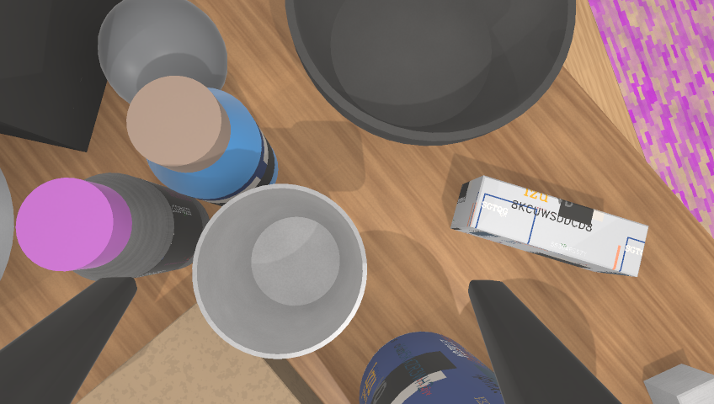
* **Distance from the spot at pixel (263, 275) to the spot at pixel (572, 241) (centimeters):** 15
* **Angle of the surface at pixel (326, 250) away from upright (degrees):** 90
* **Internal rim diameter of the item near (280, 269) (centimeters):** 6
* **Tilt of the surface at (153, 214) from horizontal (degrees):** 66
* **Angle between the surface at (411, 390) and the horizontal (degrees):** 90
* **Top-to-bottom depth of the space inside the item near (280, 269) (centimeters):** 7
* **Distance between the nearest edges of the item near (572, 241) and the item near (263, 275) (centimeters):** 6
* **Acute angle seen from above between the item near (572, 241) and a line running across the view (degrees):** 16
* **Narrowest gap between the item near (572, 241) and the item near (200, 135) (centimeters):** 10
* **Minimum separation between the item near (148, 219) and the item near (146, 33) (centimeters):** 3
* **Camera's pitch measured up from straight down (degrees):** 6
